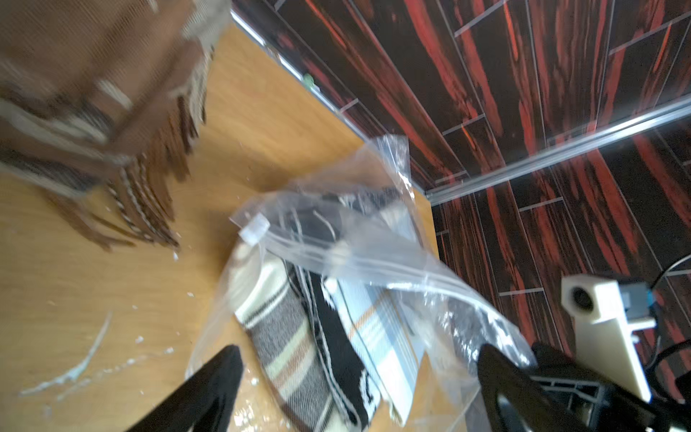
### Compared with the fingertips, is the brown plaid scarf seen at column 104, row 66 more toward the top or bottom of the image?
Top.

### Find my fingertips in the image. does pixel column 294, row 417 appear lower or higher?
Lower.

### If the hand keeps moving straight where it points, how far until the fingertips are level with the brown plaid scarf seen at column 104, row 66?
~11.8cm.

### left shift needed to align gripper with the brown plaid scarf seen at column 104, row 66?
Yes.

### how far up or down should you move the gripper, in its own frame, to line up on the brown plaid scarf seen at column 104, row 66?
Up by 9.9cm.

